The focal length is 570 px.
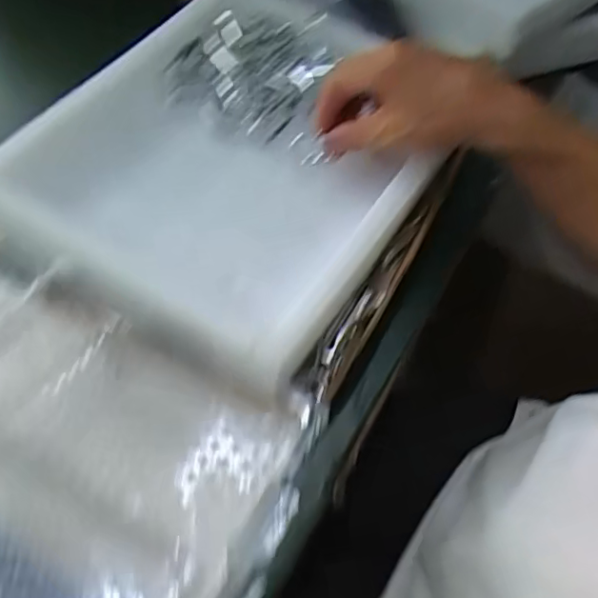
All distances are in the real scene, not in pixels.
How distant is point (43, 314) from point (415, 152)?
0.301 meters

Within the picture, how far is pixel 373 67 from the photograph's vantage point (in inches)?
16.40

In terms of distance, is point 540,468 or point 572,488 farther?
point 540,468

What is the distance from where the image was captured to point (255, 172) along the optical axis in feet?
1.548

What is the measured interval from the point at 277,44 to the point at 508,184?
243 mm

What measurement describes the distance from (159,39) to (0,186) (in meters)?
0.190

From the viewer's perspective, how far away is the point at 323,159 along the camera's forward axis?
1.539 ft

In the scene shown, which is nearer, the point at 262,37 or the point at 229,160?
the point at 229,160

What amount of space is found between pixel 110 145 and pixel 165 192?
0.052 metres

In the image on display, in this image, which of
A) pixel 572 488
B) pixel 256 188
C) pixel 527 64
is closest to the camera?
pixel 572 488

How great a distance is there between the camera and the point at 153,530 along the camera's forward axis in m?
0.364

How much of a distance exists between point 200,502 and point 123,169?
0.828ft

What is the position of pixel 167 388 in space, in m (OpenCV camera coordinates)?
(-0.096, 0.065, 0.409)

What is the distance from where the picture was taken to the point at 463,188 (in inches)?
21.11

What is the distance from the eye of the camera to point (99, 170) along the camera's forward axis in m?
0.429

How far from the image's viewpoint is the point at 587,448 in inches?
13.19

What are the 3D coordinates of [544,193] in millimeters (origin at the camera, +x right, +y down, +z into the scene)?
(180, -77, 443)

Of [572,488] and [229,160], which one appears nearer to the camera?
[572,488]

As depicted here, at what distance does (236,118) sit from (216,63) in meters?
0.059

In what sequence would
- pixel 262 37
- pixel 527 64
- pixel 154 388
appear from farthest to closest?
pixel 527 64, pixel 262 37, pixel 154 388

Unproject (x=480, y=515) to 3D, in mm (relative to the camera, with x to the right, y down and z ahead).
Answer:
(120, 144, 379)

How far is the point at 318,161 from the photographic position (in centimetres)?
46.9

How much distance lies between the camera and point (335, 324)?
41.6 centimetres
